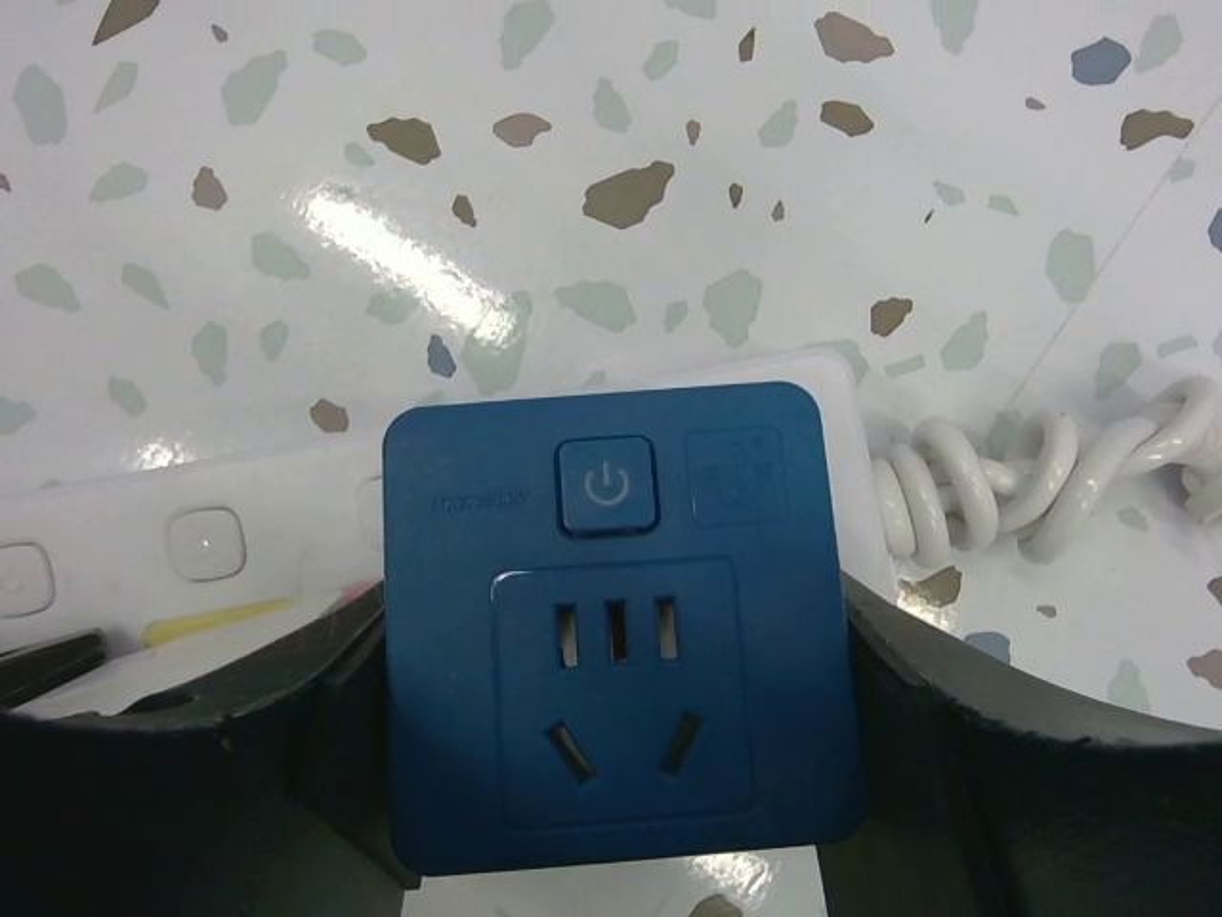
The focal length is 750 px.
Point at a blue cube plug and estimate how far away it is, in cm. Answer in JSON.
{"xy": [617, 629], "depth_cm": 9.6}
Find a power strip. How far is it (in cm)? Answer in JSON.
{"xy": [121, 554], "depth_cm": 15.4}
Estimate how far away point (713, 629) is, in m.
0.094
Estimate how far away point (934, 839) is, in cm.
7.1
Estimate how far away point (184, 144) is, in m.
0.189
